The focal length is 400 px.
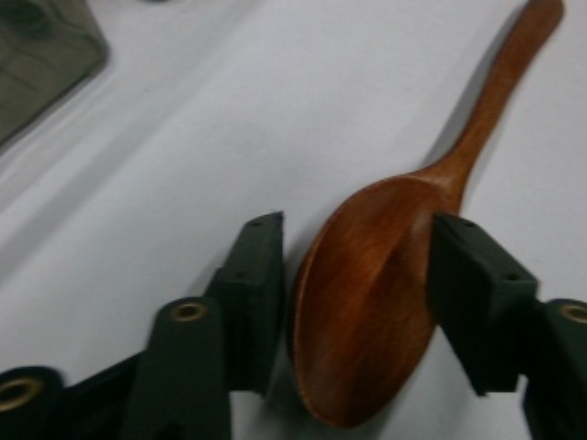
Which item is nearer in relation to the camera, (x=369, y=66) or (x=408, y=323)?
(x=408, y=323)

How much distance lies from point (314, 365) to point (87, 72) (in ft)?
0.397

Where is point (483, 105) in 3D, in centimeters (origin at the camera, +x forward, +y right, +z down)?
(13.3, 6.6, -4.0)

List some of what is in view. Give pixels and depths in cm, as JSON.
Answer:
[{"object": "spoon", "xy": [365, 321], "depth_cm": 8.9}]

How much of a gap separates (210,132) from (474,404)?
110 millimetres

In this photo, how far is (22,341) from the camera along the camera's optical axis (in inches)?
4.12

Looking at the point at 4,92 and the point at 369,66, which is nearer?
the point at 4,92

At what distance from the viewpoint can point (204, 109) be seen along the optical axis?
13.5cm

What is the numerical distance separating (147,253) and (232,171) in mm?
34

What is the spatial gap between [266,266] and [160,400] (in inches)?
1.20

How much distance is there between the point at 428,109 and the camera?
0.446ft

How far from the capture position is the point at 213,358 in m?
0.057

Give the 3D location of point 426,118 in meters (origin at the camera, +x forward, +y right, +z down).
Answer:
(0.134, 0.046, -0.035)

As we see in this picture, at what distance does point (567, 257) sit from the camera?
0.114 m

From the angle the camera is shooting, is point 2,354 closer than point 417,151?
Yes

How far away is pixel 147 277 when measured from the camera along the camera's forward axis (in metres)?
0.111

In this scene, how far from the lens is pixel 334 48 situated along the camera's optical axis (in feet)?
0.483

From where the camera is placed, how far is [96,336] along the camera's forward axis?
105mm
